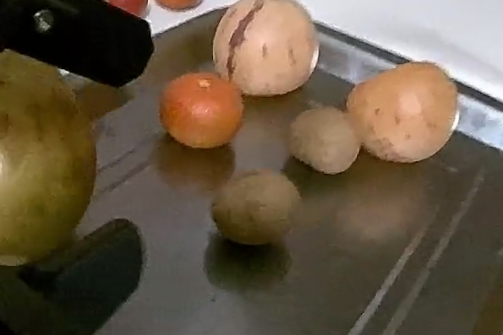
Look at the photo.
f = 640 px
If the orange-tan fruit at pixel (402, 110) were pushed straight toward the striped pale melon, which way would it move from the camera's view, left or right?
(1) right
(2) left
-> 2
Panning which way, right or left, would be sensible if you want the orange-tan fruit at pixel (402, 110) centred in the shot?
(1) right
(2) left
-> 1
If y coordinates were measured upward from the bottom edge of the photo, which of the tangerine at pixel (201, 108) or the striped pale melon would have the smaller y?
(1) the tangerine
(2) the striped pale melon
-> 1
